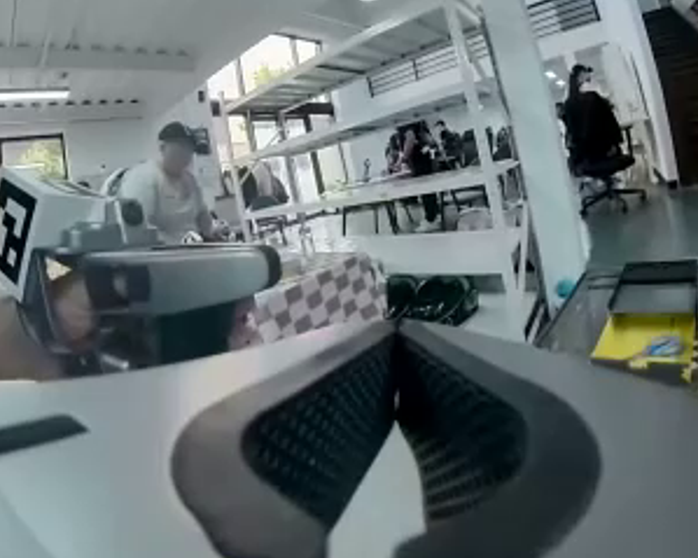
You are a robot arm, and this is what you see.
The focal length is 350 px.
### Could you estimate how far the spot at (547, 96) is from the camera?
1.48 m.

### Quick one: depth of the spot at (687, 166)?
2.36 m.

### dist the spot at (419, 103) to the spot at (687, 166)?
3.01 m.

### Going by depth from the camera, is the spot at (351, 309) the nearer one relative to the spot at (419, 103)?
Nope.

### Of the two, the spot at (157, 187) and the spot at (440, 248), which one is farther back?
The spot at (440, 248).

